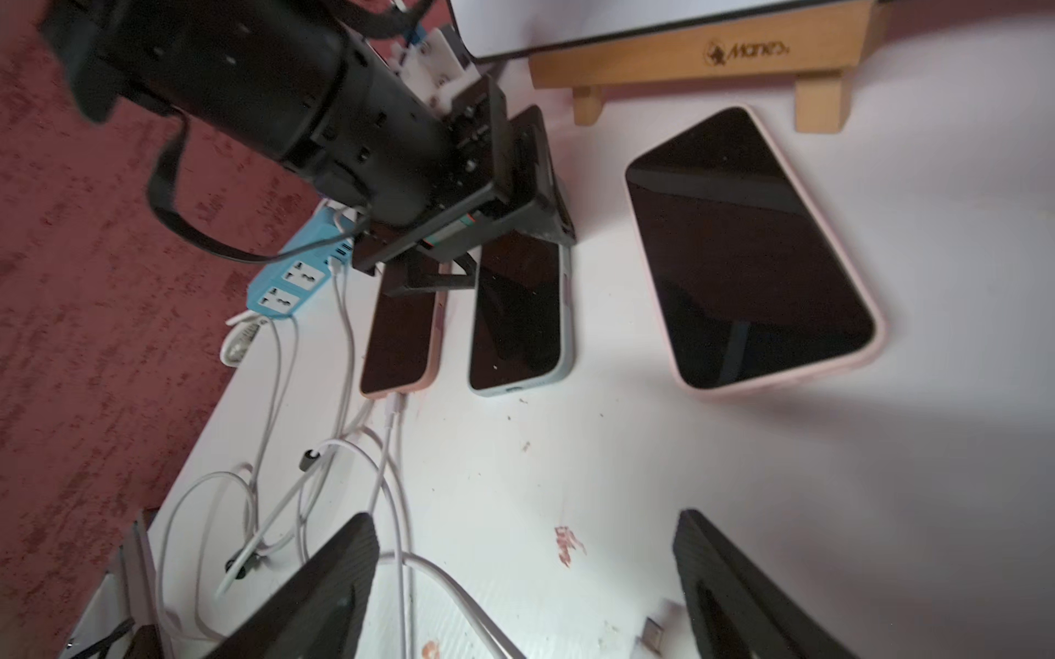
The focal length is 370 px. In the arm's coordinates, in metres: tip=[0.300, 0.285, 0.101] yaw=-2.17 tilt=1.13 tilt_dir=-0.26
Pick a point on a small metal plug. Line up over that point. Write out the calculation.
Small metal plug: pixel (656, 631)
Going straight down, the gripper lands at: (639, 551)
Gap right in the image ≈ 0.002 m
Gap up in the image ≈ -0.025 m
Image right, in the arm's axes = (cos(yaw), sin(yaw)) = (cos(-2.17), sin(-2.17)) = (-0.564, -0.826)
Image up, in the arm's axes = (-sin(yaw), cos(yaw)) = (0.826, -0.564)
Move = gap right × image right + gap up × image up = 0.002 × (-0.564, -0.826) + (-0.025) × (0.826, -0.564) = (-0.022, 0.012) m
Goal = tip + move = (0.300, 0.285) + (-0.022, 0.012) = (0.278, 0.297) m
Distance to move = √((-0.022)² + 0.012²) = 0.025 m
Lined up before moving (within 0.02 m)? 0.025 ≥ 0.02, so no
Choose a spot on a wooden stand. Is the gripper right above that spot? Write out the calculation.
Wooden stand: pixel (707, 57)
Going straight down, the gripper lands at: (639, 551)
Gap right in the image ≈ 0.083 m
Gap up in the image ≈ 0.182 m
Image right, in the arm's axes = (cos(yaw), sin(yaw)) = (cos(-2.17), sin(-2.17)) = (-0.564, -0.826)
Image up, in the arm's axes = (-sin(yaw), cos(yaw)) = (0.826, -0.564)
Move = gap right × image right + gap up × image up = 0.083 × (-0.564, -0.826) + 0.182 × (0.826, -0.564) = (0.104, -0.171) m
Goal = tip + move = (0.300, 0.285) + (0.104, -0.171) = (0.404, 0.114) m
Distance to move = √(0.104² + (-0.171)²) = 0.200 m
Lined up (within 0.02 m)? 0.200 ≥ 0.02, so no
